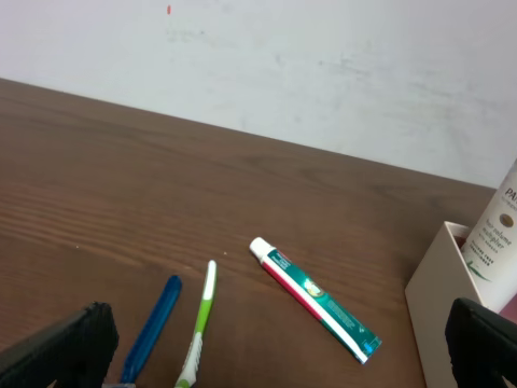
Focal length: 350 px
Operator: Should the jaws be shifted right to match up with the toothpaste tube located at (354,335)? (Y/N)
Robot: Y
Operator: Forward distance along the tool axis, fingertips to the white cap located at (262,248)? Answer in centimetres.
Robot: approximately 21 centimetres
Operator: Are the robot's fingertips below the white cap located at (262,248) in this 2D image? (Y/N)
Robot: Y
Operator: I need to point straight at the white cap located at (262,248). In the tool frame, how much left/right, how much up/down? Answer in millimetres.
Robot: 10 millimetres left, 124 millimetres down
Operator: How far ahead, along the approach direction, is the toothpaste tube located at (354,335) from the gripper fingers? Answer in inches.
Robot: approximately 5 inches
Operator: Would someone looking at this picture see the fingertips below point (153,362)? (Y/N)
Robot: N
